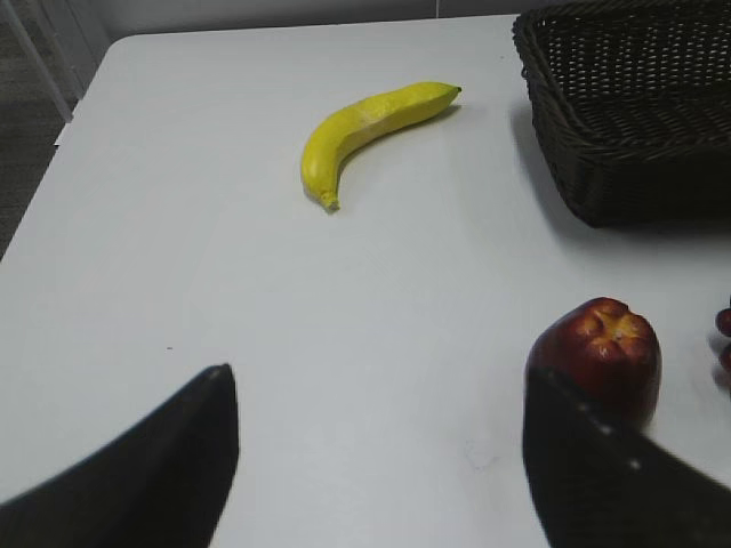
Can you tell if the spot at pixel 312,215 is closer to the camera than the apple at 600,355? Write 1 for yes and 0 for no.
0
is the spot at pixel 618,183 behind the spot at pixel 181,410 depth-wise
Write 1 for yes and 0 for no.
1
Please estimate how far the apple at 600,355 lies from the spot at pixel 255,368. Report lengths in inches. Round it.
8 in
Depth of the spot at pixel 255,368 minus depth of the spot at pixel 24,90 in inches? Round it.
-58 in
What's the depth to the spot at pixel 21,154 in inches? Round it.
65 in
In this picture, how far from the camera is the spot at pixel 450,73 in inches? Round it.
23 in
